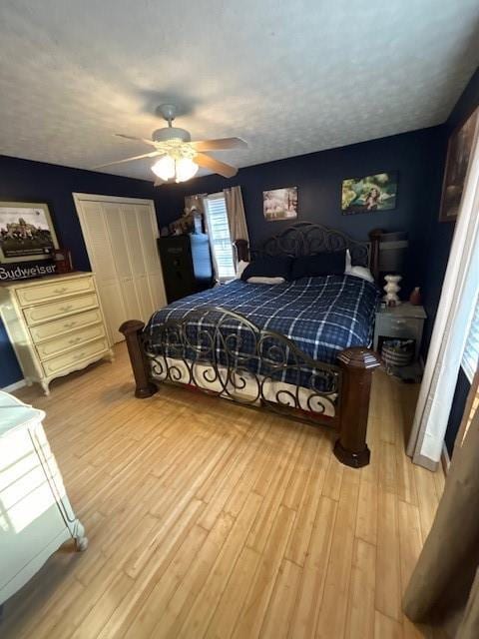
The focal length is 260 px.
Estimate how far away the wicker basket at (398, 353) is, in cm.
255.3
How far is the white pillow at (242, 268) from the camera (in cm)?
376.9
